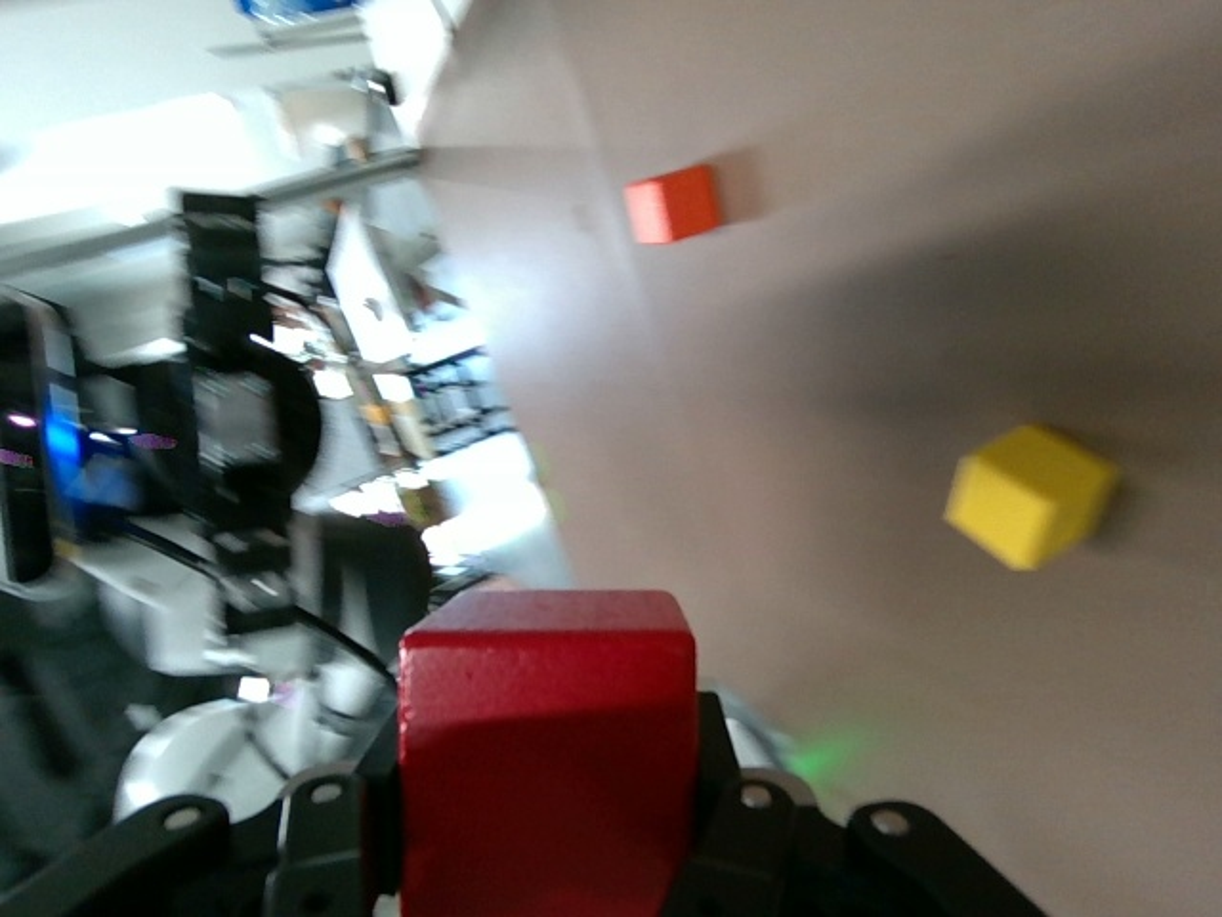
If an ultrasonic sensor beside the lens pinged both, which echo would return first: the red block located at (x=548, y=702) or the yellow cube located at (x=1028, y=495)? the red block
Starting a slow downward pan at the top of the picture, which would a viewer see before the other: the yellow cube located at (x=1028, y=495) or the red block located at (x=548, y=702)? the yellow cube
To keep a tool well away from the yellow cube located at (x=1028, y=495), on which side of the red block located at (x=548, y=702) should it wait, right or left in the image? left
If an editor dragged the two together until they overlapped, respecting occlusion by depth, which of the red block located at (x=548, y=702) or the yellow cube located at (x=1028, y=495) would stay fully visible? the red block
Approaching the red block located at (x=548, y=702) to sweep it over to the yellow cube located at (x=1028, y=495): come at it from the left or right, in camera terms? left
With y measured upward from the image's bottom edge, is the y of the red block located at (x=548, y=702) less than the y of the yellow cube located at (x=1028, y=495)? yes
